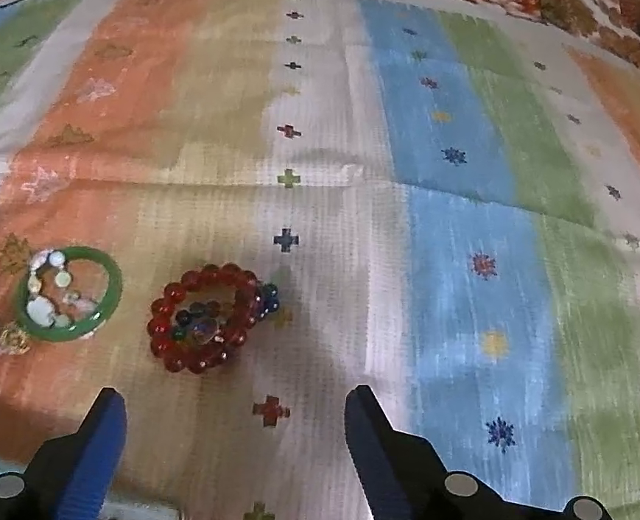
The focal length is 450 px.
Camera-to-pixel (512, 7) range? No need to be exact.
=> 62 cm
Could you estimate how far pixel (479, 279) is from the camera? No need to be exact.
=> 29 cm
From this vantage point, how far off is pixel (424, 254)? No need to be exact.
=> 30 cm
